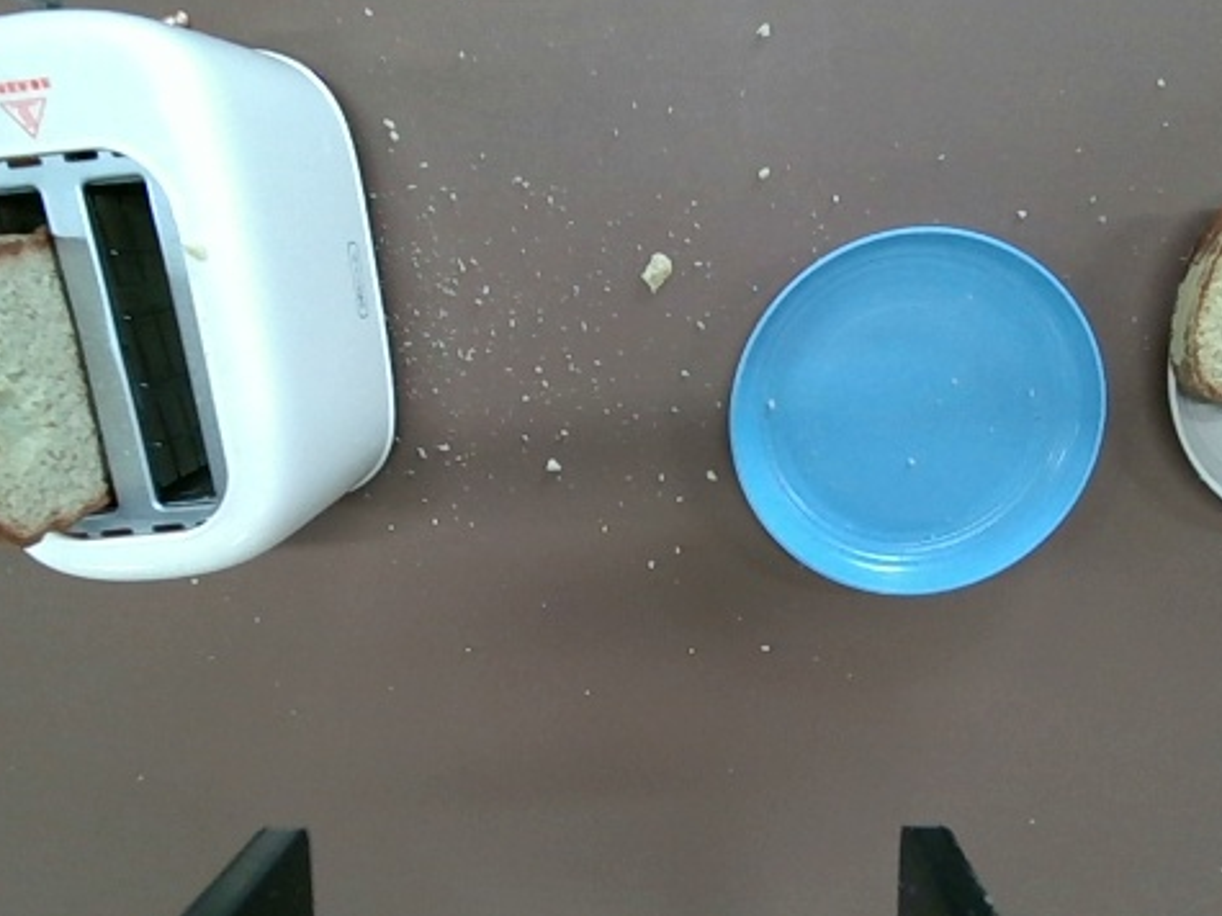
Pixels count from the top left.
Hit the blue plate near 917,407 sideways toward the nearest side edge of the frame. Which way is that, right or left? Answer: right
For someone behind the camera facing the same way, is the blue plate near 917,407 on their right-hand side? Answer: yes
For the slowest grab of the white toaster, should the gripper parked at the left or right edge of the picture be used? Answer: right
